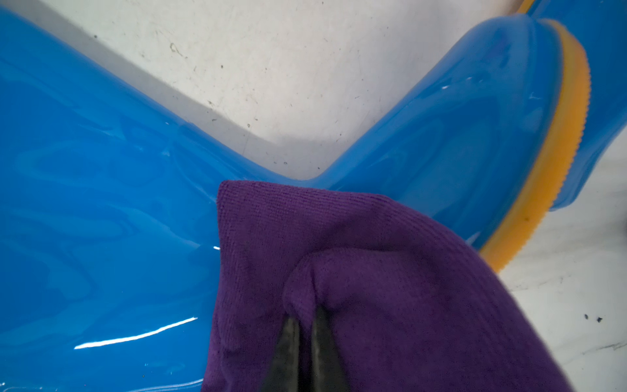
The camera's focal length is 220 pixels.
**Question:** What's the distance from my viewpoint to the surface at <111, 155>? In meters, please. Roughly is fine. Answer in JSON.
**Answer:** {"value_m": 0.11}

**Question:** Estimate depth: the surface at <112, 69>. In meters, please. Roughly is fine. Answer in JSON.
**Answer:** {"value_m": 0.11}

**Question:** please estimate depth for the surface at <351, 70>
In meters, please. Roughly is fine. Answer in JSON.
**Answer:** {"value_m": 0.14}

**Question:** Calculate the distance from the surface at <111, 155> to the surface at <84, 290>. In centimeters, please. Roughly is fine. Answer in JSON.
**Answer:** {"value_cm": 6}

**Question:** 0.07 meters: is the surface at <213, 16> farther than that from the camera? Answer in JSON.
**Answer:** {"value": true}

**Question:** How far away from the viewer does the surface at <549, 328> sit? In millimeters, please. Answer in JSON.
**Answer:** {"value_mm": 214}

